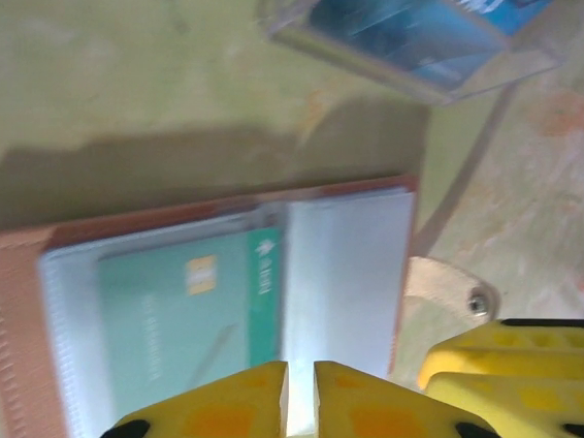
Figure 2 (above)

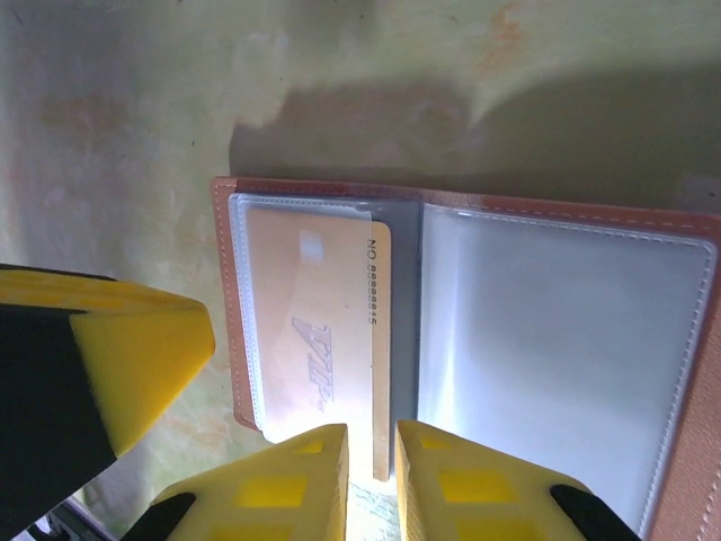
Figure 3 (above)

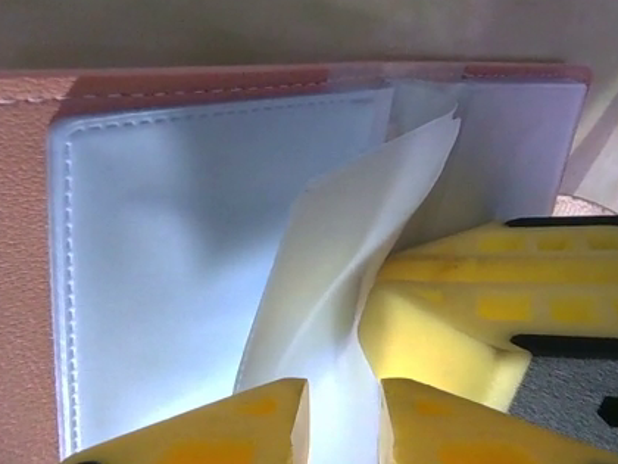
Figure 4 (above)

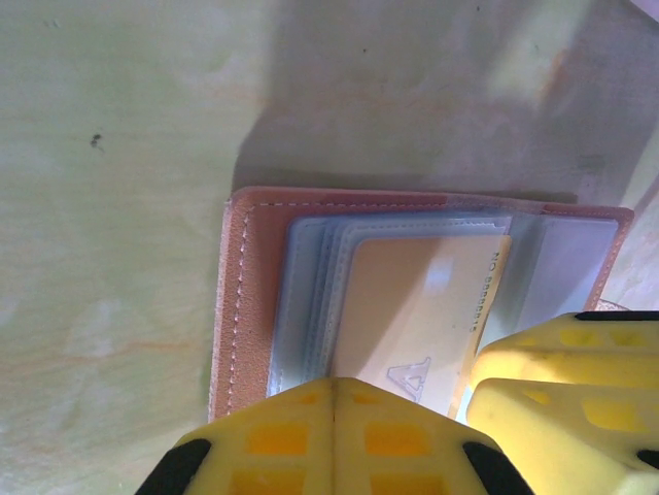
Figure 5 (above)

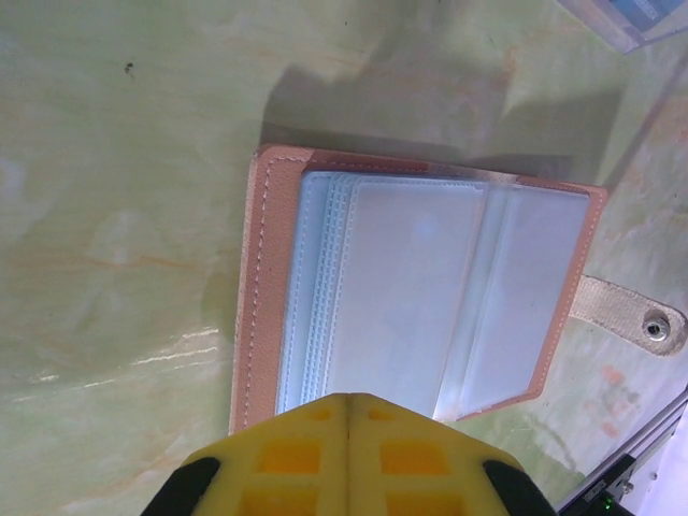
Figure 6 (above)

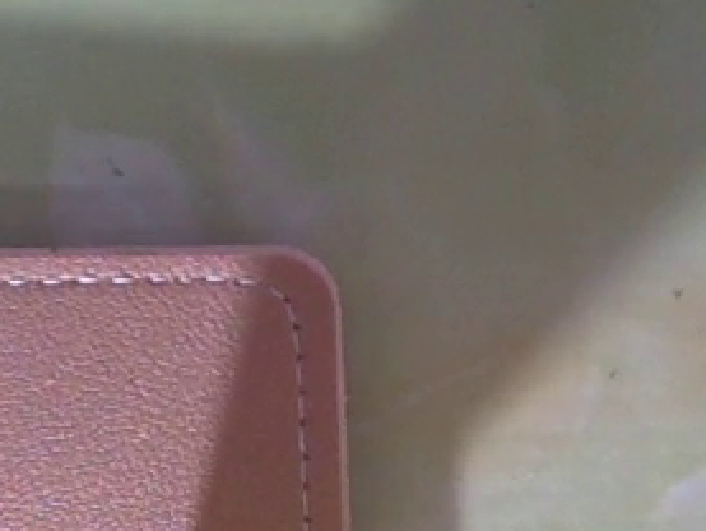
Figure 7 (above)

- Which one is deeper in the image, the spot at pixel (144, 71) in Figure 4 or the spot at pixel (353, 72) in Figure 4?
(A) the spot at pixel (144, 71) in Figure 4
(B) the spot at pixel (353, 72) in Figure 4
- (B) the spot at pixel (353, 72) in Figure 4
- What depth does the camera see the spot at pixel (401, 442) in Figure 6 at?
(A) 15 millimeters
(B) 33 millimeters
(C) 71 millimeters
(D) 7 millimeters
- (C) 71 millimeters
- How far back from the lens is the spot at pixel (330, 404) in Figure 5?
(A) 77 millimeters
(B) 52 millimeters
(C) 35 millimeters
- (A) 77 millimeters
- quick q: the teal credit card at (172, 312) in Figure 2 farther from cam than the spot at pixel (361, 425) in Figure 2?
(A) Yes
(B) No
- (A) Yes
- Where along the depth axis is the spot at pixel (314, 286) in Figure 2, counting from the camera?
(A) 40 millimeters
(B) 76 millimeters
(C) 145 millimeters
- (C) 145 millimeters
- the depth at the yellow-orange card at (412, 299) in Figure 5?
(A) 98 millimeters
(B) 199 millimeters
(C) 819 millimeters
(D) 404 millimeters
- (A) 98 millimeters
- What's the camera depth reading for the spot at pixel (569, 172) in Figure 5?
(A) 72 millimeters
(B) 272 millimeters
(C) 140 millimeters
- (C) 140 millimeters
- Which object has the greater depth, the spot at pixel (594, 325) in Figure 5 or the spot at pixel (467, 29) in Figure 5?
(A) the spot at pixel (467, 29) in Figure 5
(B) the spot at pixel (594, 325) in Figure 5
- (B) the spot at pixel (594, 325) in Figure 5
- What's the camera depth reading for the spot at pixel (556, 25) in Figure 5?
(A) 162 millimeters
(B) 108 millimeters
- (B) 108 millimeters
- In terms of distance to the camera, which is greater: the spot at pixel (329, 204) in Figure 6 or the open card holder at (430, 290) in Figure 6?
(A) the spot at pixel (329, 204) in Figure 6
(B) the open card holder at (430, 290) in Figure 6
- (B) the open card holder at (430, 290) in Figure 6
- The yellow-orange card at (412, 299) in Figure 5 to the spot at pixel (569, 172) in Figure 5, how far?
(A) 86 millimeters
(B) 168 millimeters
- (A) 86 millimeters
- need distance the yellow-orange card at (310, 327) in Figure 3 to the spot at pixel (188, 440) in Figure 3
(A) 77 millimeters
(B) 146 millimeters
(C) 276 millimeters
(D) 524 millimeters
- (B) 146 millimeters
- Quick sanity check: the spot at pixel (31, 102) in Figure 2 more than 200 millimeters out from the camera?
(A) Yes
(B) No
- (B) No
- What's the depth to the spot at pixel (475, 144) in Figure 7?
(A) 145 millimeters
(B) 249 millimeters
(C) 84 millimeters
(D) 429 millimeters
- (C) 84 millimeters
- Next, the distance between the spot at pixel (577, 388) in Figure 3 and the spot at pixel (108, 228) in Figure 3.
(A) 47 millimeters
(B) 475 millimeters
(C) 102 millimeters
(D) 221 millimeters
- (D) 221 millimeters
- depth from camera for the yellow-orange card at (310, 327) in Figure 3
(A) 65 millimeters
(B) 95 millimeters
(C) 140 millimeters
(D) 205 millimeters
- (C) 140 millimeters
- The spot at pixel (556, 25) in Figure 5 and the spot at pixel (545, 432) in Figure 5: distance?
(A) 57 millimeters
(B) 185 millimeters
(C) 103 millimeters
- (C) 103 millimeters
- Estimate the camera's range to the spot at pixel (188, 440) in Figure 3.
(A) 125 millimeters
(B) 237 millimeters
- (B) 237 millimeters
